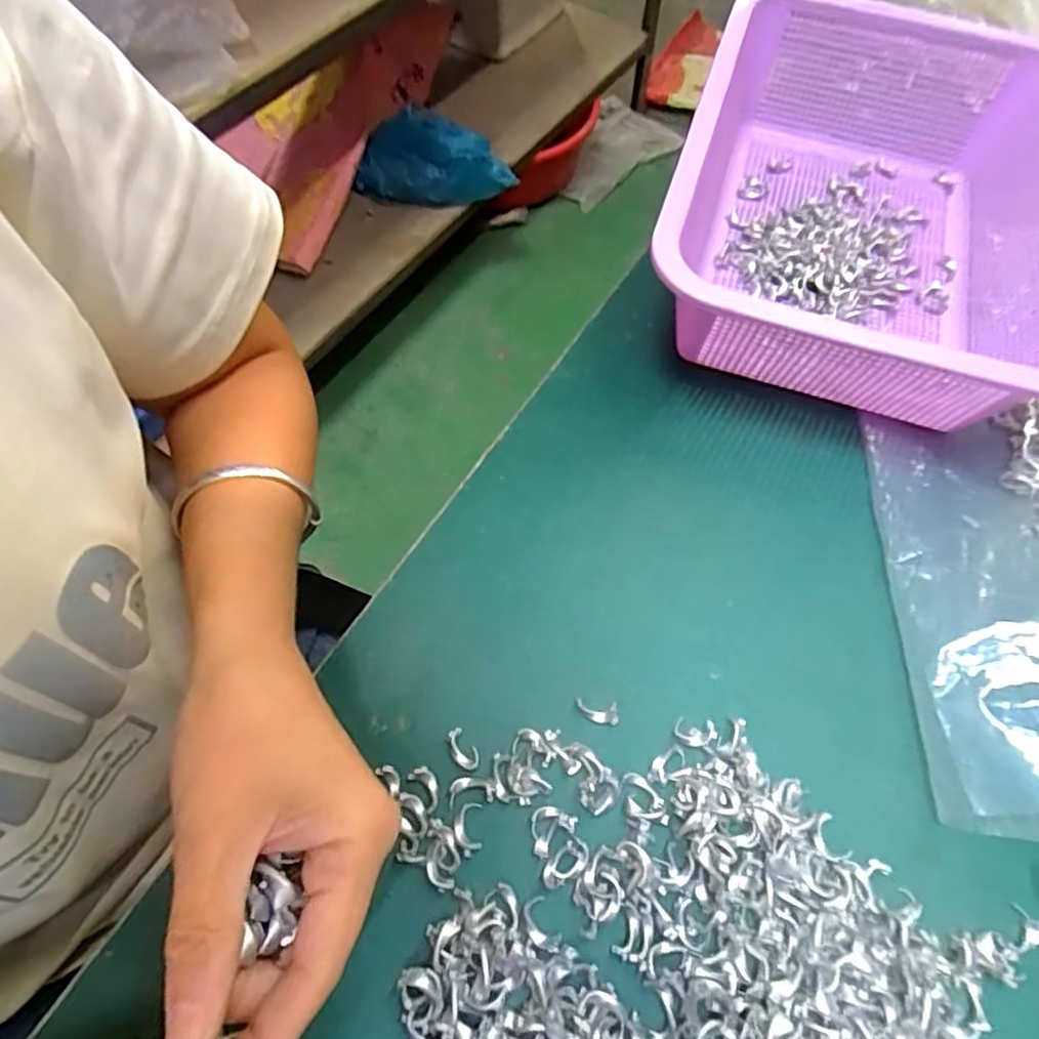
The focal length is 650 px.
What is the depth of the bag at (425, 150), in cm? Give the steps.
Opposite edges: (364, 149), (518, 181)
Real size ≈ 28.3 cm
Size in pixels = √((518 − 364)² + (181 − 149)²) = 157 px
Distance from the camera = focal length × real size ÷ size in pixels = 650 × 28.3 ÷ 157 = 117.2 cm
